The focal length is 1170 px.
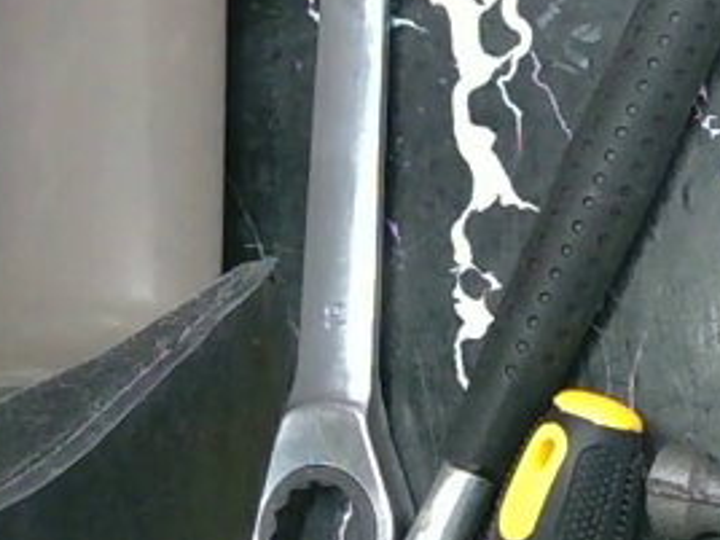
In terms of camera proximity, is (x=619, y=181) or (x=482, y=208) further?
(x=482, y=208)

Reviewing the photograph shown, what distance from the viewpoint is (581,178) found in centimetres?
23.6

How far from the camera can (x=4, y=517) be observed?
0.258ft

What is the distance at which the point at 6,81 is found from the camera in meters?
0.213

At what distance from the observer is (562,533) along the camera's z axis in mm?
215

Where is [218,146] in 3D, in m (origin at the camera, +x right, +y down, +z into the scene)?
(-0.033, -0.030, 0.284)

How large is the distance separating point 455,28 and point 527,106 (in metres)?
0.028

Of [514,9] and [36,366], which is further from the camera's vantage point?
[514,9]

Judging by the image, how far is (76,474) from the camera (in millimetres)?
89

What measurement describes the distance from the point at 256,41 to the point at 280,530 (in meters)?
0.119

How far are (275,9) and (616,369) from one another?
0.417 ft

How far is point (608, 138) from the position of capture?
23.4 centimetres

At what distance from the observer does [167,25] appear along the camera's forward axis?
26.6 centimetres

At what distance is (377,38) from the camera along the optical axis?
27.0cm

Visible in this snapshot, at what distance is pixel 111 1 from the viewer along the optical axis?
0.247m

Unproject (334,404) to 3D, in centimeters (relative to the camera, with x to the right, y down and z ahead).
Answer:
(-0.4, 2.8, 25.7)

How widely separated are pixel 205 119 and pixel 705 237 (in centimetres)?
11.9

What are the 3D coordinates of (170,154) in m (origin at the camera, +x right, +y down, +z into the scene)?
(-0.040, -0.026, 0.263)

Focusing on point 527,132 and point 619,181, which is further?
point 527,132

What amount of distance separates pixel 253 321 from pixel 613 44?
5.67 inches
